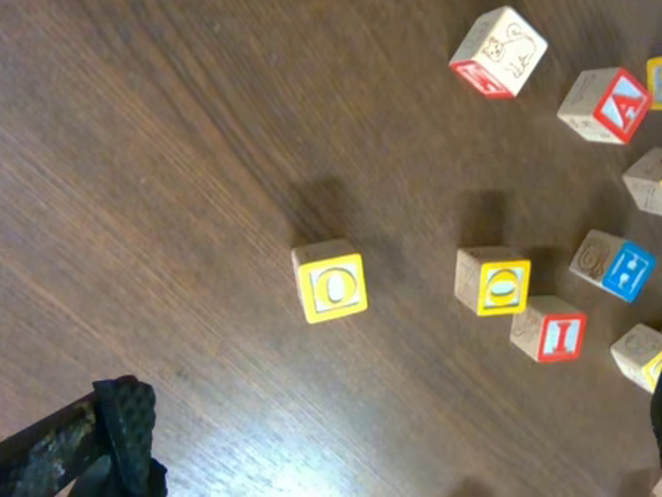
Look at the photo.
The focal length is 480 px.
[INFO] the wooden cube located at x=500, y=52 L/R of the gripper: right
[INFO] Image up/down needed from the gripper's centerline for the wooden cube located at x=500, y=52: up
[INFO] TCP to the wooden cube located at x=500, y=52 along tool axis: 0.172 m
